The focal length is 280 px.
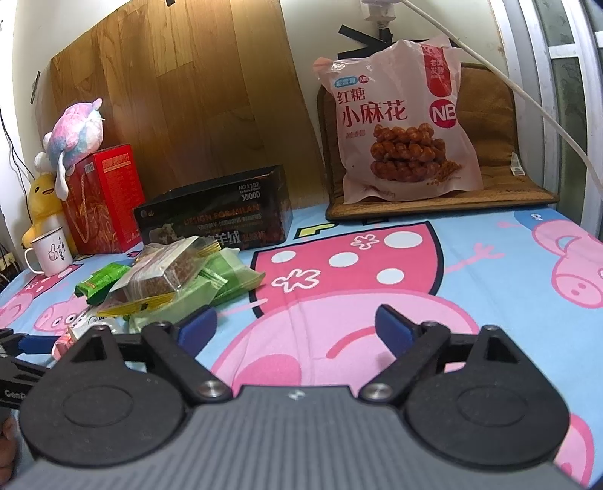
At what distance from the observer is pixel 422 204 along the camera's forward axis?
31.6 cm

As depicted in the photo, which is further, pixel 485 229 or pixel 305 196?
pixel 305 196

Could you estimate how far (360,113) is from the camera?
0.35m

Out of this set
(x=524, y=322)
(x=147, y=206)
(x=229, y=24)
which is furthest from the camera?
(x=229, y=24)

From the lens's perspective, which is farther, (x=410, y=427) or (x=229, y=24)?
(x=229, y=24)

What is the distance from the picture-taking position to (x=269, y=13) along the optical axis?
1.177ft

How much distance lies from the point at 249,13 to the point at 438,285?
0.50 meters

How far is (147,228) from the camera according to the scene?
1.133 feet

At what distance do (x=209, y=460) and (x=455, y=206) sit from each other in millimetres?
344

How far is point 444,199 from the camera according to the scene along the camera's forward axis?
1.059ft

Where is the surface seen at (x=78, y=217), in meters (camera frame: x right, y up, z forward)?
(-0.456, 0.051, 0.467)

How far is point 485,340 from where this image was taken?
0.227ft

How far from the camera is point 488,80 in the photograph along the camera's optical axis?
34.8 centimetres

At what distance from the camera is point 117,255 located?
0.44 metres

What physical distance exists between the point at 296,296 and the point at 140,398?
7.14 inches

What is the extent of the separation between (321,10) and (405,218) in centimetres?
38.1

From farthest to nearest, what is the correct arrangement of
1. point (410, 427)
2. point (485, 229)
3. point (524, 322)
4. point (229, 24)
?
point (229, 24)
point (485, 229)
point (524, 322)
point (410, 427)

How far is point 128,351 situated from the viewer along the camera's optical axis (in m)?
0.08

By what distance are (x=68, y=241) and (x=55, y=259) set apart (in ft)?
0.26

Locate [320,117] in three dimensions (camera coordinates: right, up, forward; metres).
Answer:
(0.044, 0.208, 0.441)

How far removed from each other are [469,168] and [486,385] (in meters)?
0.38

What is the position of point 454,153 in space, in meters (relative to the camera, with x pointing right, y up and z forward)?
(0.220, 0.119, 0.327)

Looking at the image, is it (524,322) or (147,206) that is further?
(147,206)
